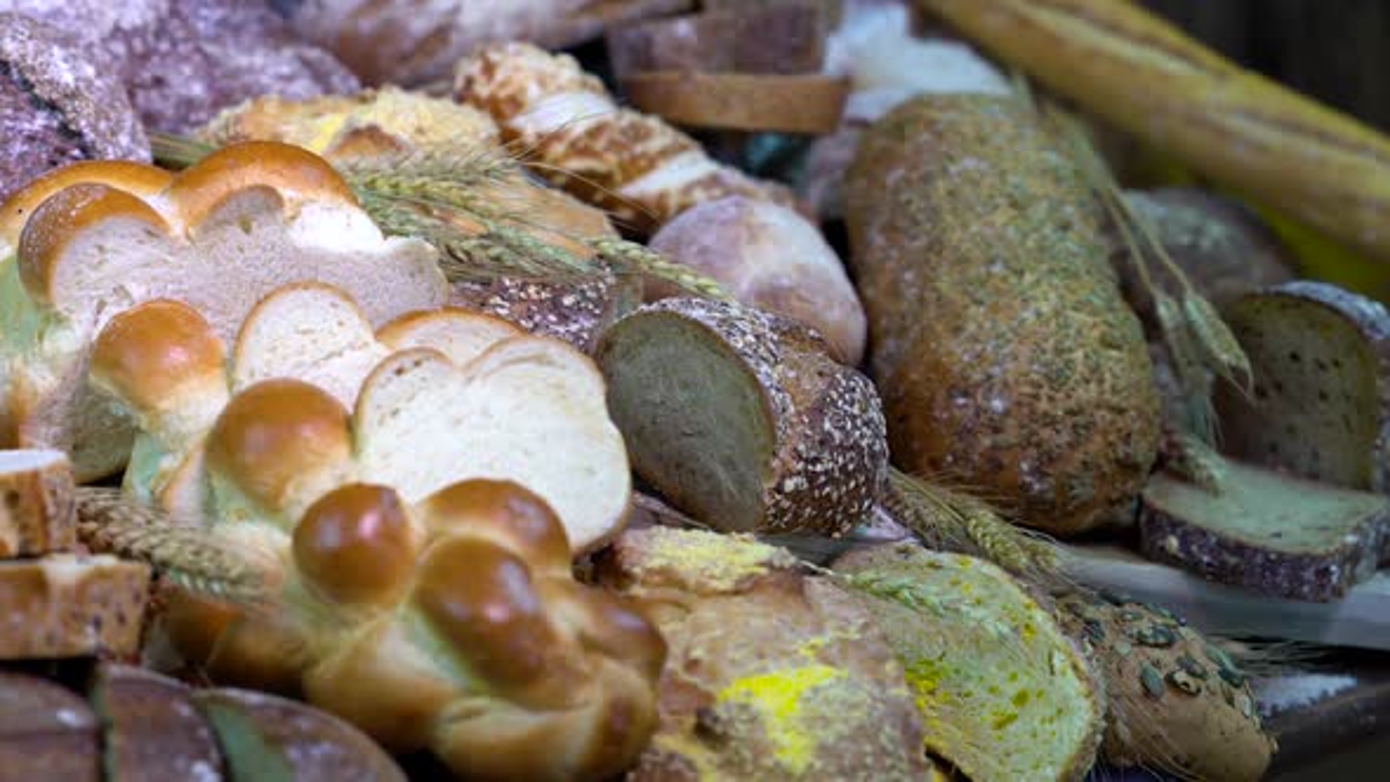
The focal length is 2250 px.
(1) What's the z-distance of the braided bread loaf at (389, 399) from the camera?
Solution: Around 0.820 m
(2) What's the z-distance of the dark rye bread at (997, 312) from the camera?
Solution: Around 1.187 m
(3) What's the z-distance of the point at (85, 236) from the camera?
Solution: Around 0.867 m
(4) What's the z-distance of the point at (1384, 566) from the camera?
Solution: Around 1.221 m
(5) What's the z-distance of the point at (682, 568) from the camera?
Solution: Around 0.847 m
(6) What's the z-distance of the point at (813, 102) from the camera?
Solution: Around 1.326 m
